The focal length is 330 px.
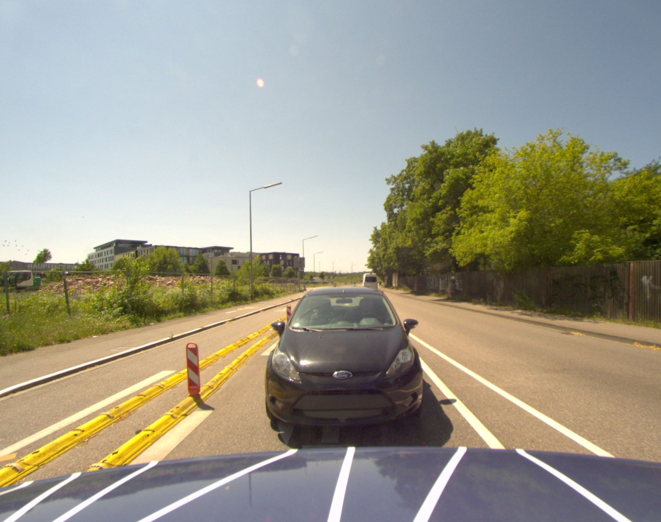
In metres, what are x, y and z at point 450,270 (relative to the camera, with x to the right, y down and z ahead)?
(11.31, 0.95, 29.72)

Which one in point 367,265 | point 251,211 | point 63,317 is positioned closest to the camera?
point 63,317

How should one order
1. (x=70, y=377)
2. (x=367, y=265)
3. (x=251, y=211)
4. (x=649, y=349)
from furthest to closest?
(x=367, y=265) > (x=251, y=211) > (x=649, y=349) > (x=70, y=377)

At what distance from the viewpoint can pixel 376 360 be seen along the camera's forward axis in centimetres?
332

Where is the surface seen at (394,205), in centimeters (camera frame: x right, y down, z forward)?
(691, -570, 3473)

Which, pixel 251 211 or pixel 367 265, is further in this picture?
pixel 367 265

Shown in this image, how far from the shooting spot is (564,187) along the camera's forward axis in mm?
13728

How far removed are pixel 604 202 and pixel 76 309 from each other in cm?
2081

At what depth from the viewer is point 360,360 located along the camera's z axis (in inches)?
129

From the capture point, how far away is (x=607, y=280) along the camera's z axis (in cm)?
1118

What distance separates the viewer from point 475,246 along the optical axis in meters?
15.0

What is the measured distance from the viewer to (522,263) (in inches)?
628

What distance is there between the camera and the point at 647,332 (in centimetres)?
905

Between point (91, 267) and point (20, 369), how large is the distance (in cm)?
6836

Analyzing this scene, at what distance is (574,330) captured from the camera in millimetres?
9795

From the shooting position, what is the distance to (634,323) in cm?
998

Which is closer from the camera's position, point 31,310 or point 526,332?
point 526,332

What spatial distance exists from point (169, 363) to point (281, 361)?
5.01 metres

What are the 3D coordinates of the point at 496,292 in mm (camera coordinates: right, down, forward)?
(9950, 1901, 18801)

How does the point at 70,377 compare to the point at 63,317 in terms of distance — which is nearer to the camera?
the point at 70,377

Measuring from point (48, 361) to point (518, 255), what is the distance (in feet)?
53.2

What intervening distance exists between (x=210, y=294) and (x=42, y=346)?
34.0 feet

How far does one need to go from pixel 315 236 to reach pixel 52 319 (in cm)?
4143
